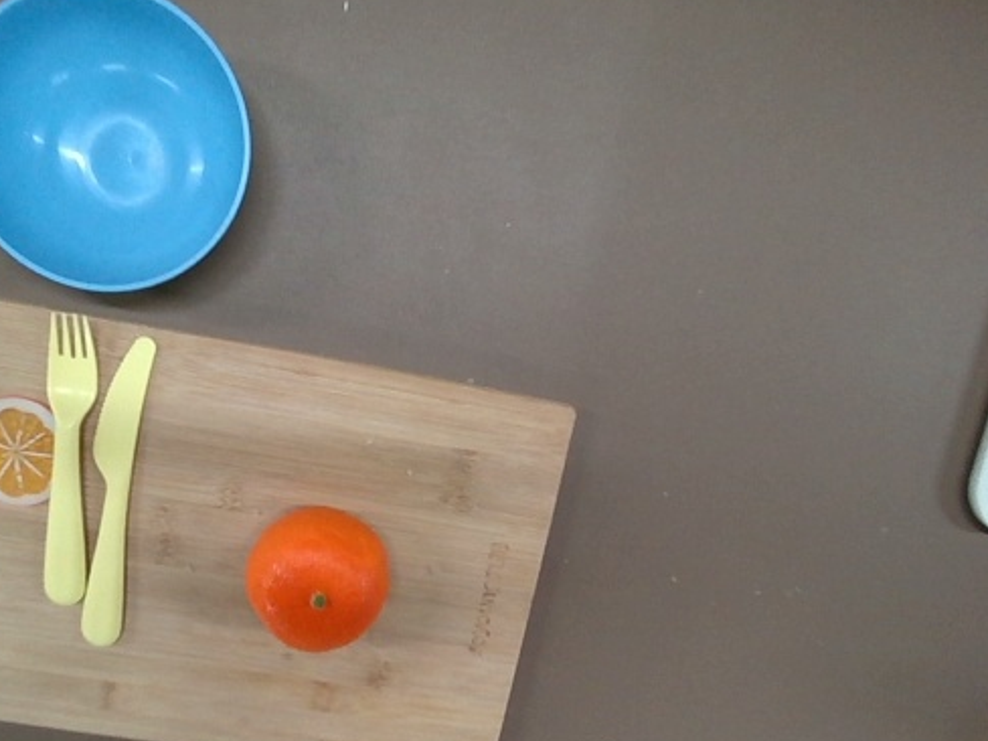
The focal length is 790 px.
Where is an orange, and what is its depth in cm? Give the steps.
Pixel: (316, 565)
Edge pixels: (267, 628), (369, 526)
Span in the image = √((369 − 267)² + (628 − 526)²) = 144 px
Actual span ≈ 7.3 cm
Depth = focal length × actual span / span in the image = 790 × 7.3 / 144 = 40.0 cm
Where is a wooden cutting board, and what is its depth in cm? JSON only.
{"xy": [254, 434], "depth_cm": 42.6}
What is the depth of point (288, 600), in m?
0.388
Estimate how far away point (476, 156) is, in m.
0.418
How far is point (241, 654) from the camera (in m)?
0.451
